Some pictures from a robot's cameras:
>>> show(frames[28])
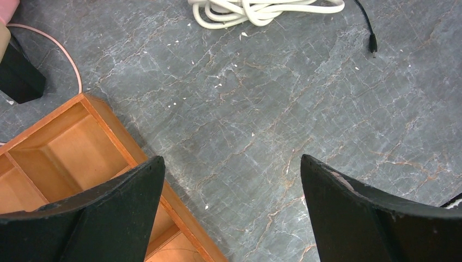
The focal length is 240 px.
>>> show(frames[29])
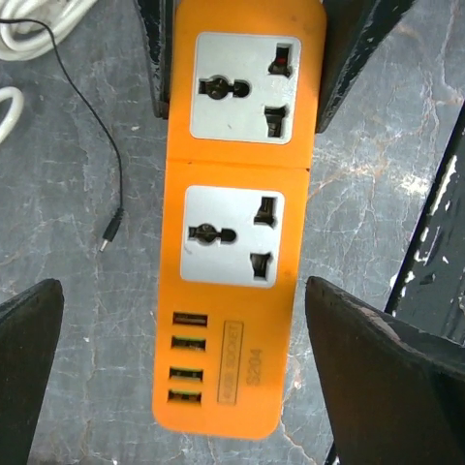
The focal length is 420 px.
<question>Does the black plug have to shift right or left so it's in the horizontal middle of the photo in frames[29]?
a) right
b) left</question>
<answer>a</answer>
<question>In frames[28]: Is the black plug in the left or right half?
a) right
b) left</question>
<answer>a</answer>
